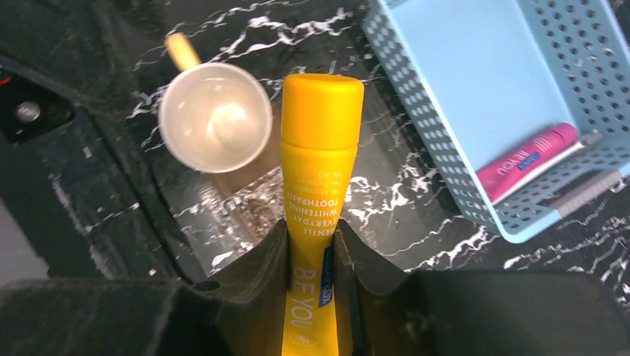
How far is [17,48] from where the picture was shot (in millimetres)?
88

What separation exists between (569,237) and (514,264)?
0.085m

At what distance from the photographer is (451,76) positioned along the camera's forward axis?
1.278 ft

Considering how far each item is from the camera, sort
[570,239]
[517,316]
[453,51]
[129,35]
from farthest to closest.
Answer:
1. [570,239]
2. [453,51]
3. [129,35]
4. [517,316]

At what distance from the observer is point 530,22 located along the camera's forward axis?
1.287 ft

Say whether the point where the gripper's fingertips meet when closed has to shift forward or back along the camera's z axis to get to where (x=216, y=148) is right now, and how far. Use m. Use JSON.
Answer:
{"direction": "forward", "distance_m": 0.098}

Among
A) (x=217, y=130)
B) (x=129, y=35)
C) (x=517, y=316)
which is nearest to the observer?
(x=517, y=316)

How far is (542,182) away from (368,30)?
0.892 ft

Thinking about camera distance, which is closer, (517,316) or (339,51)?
(517,316)

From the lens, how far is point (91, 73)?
9.7cm

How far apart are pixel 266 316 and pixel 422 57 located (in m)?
0.382

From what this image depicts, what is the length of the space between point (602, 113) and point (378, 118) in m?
0.261

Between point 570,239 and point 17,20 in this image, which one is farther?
point 570,239

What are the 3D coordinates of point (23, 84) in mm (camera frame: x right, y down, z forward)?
(-306, -102, 334)

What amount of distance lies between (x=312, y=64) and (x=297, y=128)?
29.0 centimetres

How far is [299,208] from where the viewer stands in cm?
11.6

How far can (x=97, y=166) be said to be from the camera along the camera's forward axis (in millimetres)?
353

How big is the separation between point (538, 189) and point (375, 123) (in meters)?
0.205

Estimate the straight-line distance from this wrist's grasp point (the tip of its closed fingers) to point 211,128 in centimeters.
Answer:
13.8

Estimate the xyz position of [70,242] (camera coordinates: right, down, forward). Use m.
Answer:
(-0.268, 0.068, 0.349)

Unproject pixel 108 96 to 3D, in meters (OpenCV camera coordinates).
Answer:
(-0.066, -0.027, 0.102)

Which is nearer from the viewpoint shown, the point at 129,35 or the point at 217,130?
the point at 217,130

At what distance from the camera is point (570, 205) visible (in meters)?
0.325

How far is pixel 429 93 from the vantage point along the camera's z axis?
0.304 meters

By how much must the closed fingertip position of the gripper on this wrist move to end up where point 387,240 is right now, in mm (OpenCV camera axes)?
(89, 53, 242)

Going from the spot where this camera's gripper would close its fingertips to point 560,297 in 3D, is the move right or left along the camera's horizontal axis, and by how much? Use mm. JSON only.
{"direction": "right", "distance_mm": 27}

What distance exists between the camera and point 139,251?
1.187 ft
